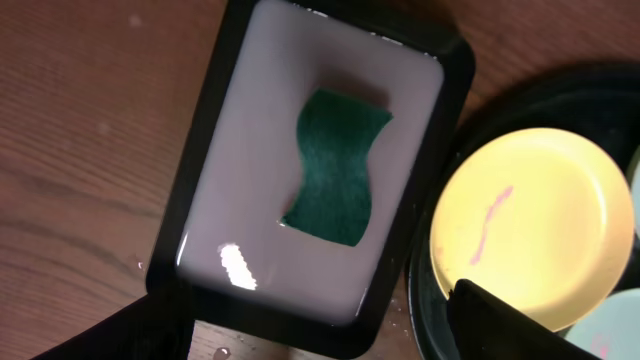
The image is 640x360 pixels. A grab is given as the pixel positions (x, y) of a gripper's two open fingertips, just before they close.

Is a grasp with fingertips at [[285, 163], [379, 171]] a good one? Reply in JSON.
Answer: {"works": true}

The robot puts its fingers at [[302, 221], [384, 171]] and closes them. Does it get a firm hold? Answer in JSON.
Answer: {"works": false, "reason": "finger_hits_object"}

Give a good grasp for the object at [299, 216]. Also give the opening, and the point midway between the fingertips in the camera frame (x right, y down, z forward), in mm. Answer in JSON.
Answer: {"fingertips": [[283, 158], [382, 177]], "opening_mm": 84, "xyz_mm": [9, -11, 273]}

